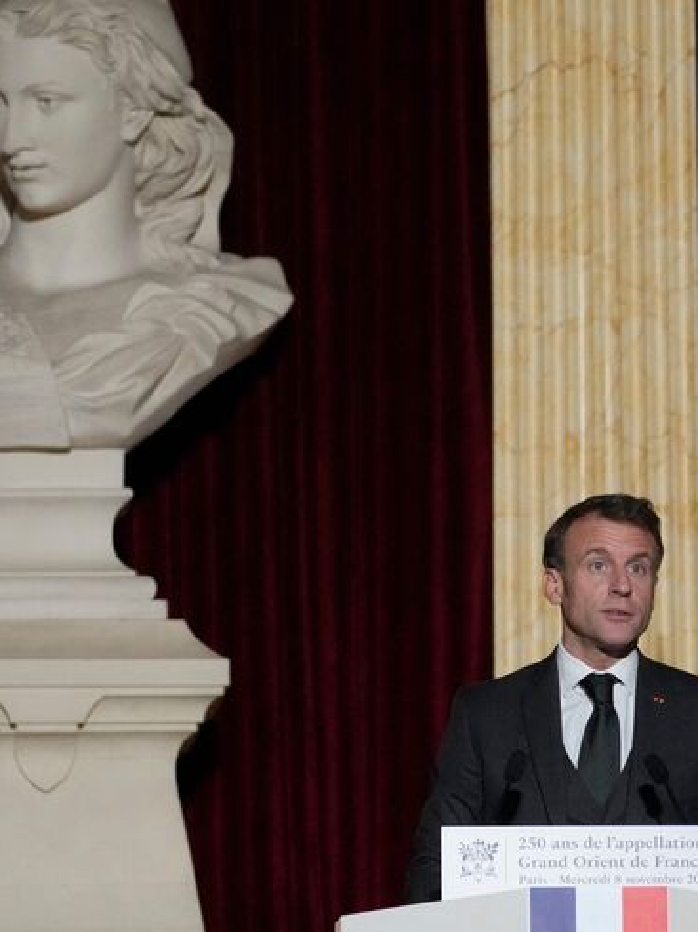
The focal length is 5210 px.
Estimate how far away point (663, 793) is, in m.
7.687
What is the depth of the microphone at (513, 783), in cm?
756.6
